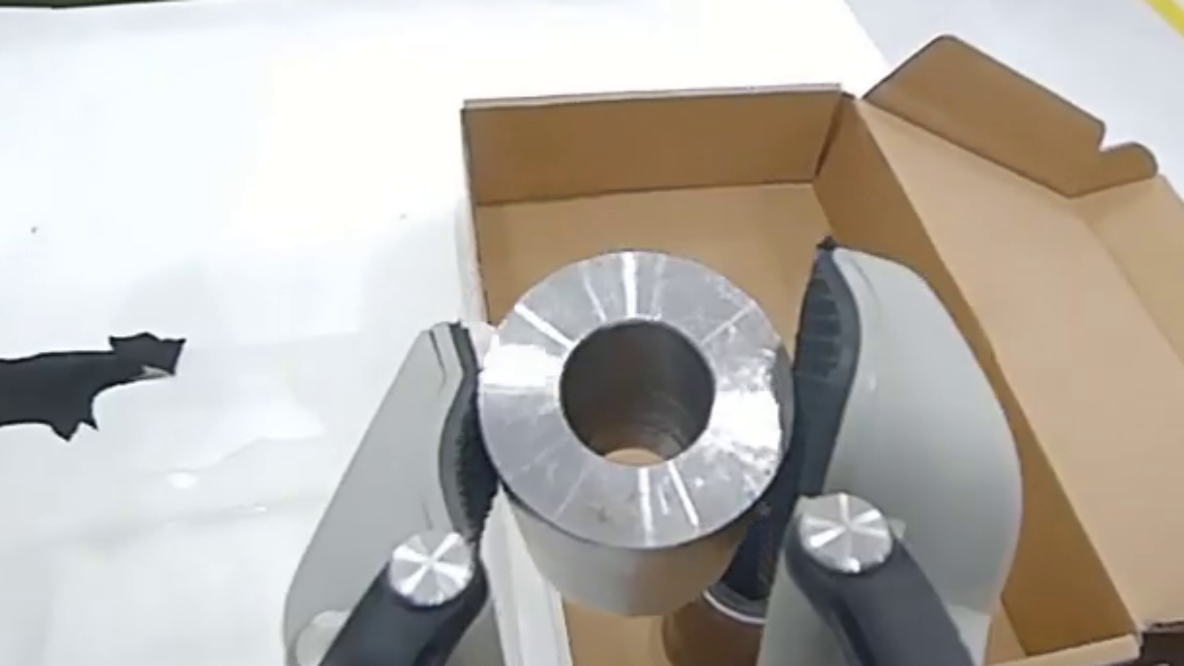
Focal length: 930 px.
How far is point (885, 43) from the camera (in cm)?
179.2
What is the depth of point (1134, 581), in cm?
33.8
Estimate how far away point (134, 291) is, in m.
0.453
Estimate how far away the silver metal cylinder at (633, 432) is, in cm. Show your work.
True size: about 3.8 cm
Endpoints: (504, 487), (788, 367)
Apparent size = sqrt((788 - 504)^2 + (487 - 367)^2) = 308 px
Depth = focal length * true size / apparent size = 930 * 3.8 / 308 = 11.5 cm
